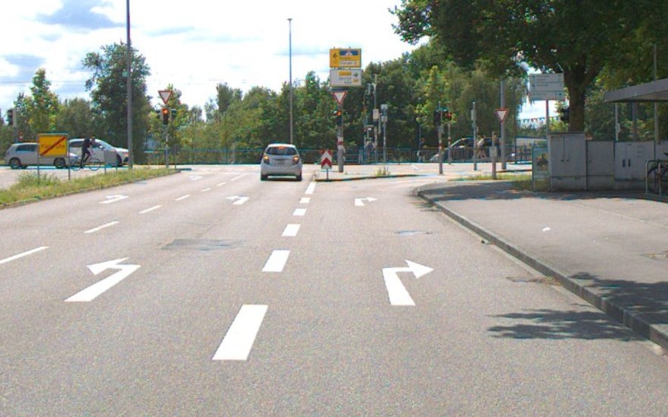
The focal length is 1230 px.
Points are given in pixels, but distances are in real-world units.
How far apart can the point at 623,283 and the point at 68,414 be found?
24.6 ft

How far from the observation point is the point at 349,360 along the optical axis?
352 inches

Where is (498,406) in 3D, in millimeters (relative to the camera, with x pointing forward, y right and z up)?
(7300, 972, -1117)

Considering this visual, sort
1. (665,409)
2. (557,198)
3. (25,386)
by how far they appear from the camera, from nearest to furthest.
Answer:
(665,409)
(25,386)
(557,198)

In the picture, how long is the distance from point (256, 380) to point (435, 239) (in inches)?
485

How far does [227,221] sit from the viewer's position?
24787mm

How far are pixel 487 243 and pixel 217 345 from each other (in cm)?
1062

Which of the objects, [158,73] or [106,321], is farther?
[158,73]

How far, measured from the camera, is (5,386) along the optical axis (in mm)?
7874

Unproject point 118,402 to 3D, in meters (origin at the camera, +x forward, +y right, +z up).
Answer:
(7.36, -1.27, -1.09)

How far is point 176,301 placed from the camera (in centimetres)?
1217

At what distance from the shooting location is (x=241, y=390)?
780 cm

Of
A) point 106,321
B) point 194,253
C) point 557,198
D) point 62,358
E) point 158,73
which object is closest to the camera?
point 62,358

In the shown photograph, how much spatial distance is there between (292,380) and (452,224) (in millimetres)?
16279

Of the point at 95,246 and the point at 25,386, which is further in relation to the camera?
the point at 95,246

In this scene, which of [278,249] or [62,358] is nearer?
[62,358]

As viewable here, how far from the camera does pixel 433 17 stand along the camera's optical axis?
4002 cm

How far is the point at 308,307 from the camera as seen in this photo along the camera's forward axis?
38.7 ft

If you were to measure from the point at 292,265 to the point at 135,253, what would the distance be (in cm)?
287

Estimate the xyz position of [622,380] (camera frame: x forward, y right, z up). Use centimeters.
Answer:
(836, 196, -112)

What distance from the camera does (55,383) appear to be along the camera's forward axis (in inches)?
313

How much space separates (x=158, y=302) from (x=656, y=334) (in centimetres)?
483

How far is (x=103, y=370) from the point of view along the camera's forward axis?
849cm
